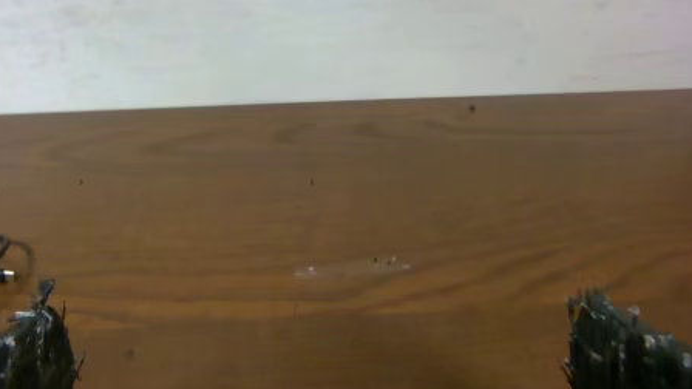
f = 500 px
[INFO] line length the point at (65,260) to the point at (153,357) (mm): 133
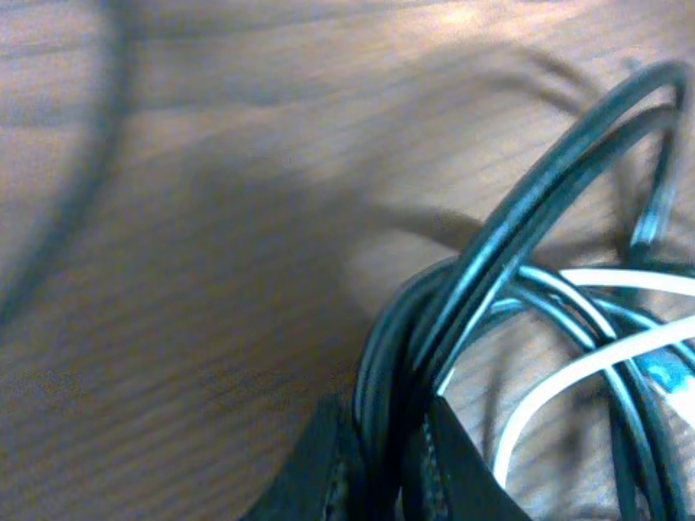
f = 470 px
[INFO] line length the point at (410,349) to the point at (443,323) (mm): 8
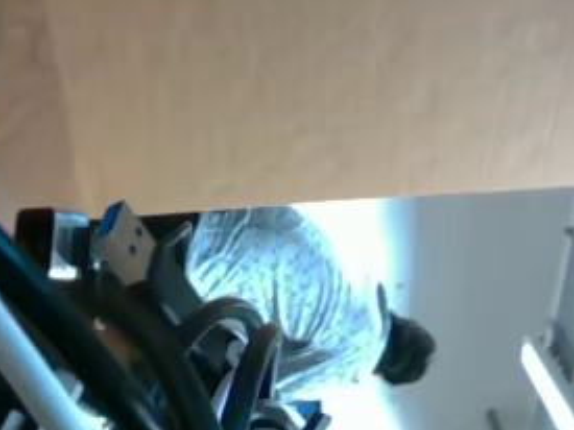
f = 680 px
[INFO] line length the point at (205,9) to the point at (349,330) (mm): 986
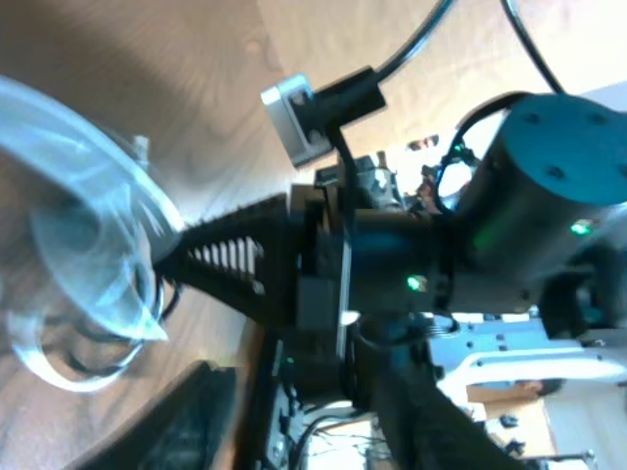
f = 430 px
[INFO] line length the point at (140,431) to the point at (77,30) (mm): 323
